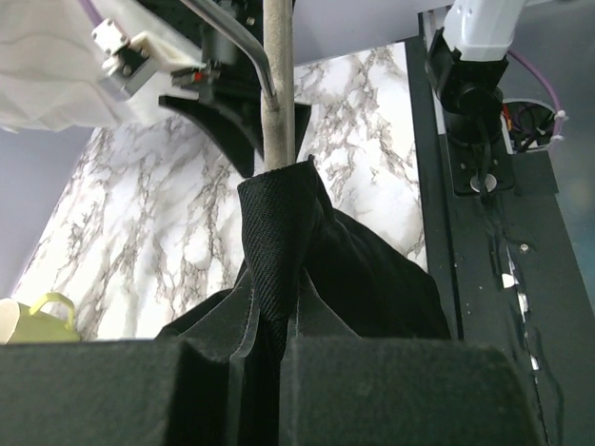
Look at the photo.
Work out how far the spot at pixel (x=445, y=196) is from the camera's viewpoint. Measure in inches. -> 19.1 inches
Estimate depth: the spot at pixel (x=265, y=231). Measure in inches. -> 3.8 inches
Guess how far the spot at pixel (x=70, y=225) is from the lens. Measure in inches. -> 28.1 inches
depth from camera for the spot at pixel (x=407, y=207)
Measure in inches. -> 19.3 inches
